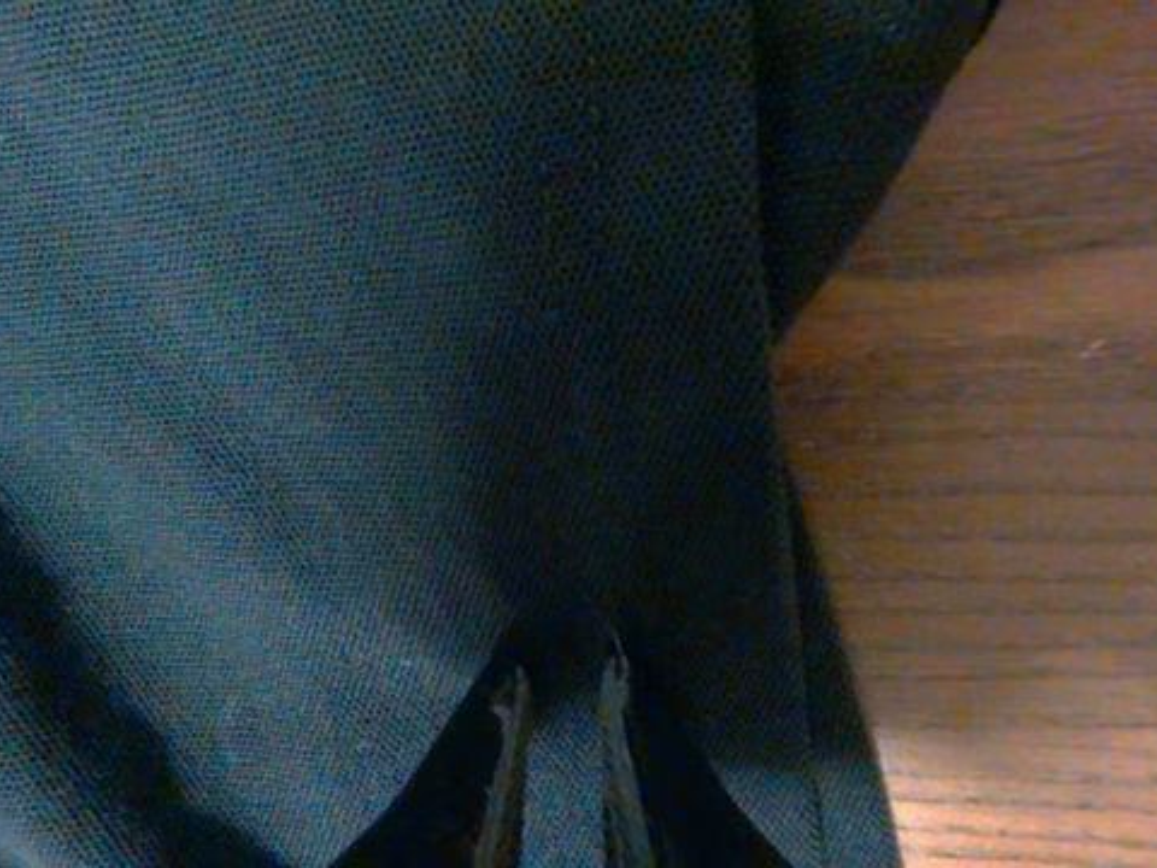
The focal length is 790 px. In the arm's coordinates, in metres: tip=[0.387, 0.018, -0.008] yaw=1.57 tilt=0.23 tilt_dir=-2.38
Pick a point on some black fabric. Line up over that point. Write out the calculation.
Black fabric: pixel (312, 577)
Going straight down, the gripper lands at: (563, 714)
Offset right in the picture ≈ -0.032 m
Offset up in the picture ≈ 0.015 m
Picture right, in the arm's axes = (cos(yaw), sin(yaw)) = (cos(1.57), sin(1.57)) = (0.001, 1.000)
Picture up, in the arm's axes = (-sin(yaw), cos(yaw)) = (-1.000, 0.001)
Move = offset right · picture right + offset up · picture up = -0.032 · (0.001, 1.000) + 0.015 · (-1.000, 0.001) = (-0.015, -0.032) m
Goal = tip + move = (0.387, 0.018) + (-0.015, -0.032) = (0.372, -0.014) m
Length of the move = √((-0.015)² + (-0.032)²) = 0.035 m
Lined up already (within 0.02 m)? 0.035 ≥ 0.02, so no
